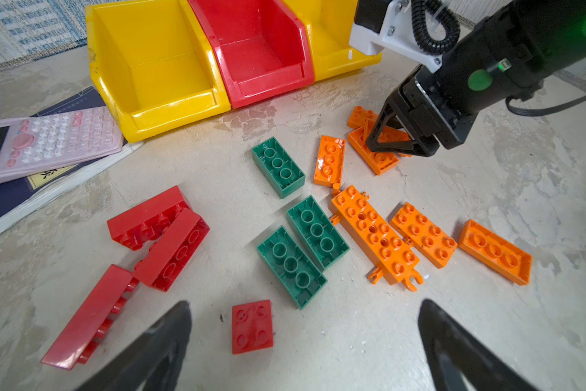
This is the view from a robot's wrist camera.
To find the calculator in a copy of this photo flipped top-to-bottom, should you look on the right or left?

left

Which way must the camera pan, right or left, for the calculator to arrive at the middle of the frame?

left

